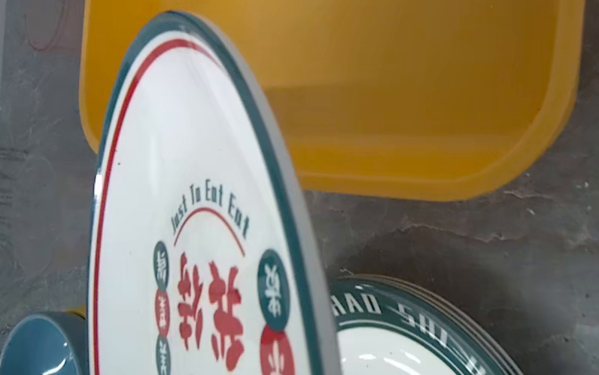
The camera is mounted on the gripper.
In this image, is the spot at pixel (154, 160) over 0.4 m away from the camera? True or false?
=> False.
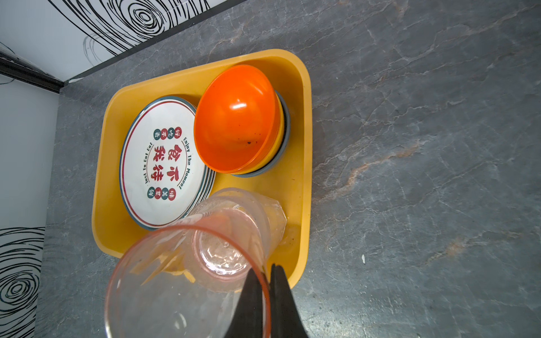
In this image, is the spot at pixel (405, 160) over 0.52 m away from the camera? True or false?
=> False.
